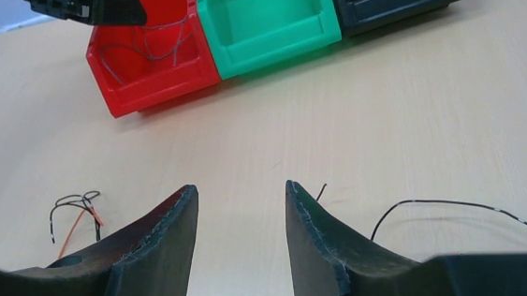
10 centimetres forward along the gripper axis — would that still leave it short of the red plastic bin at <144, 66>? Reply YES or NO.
YES

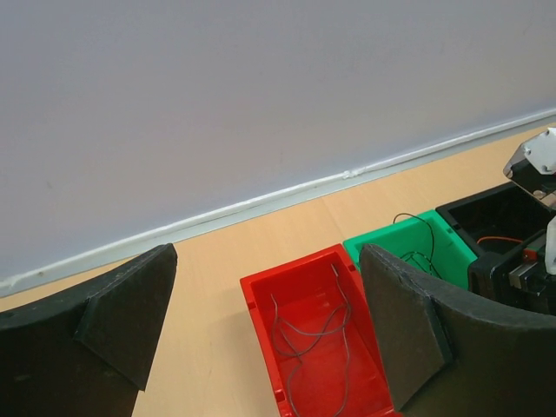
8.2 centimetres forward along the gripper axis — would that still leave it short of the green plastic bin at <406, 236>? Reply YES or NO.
YES

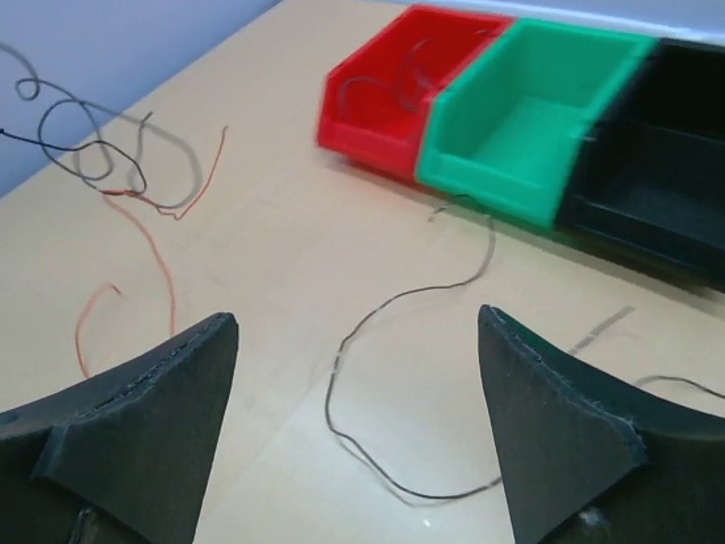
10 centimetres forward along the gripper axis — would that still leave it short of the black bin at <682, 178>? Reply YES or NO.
YES

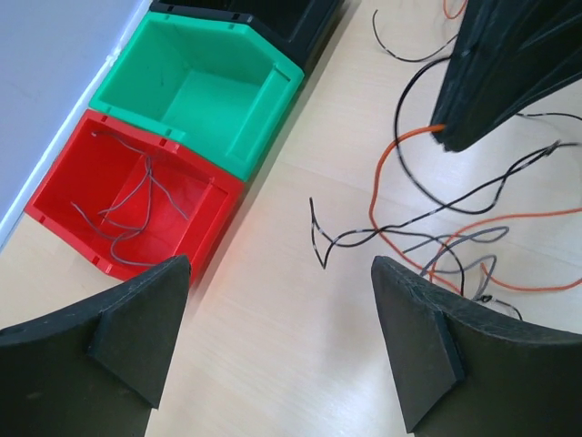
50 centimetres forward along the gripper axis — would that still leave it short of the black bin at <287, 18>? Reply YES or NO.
NO

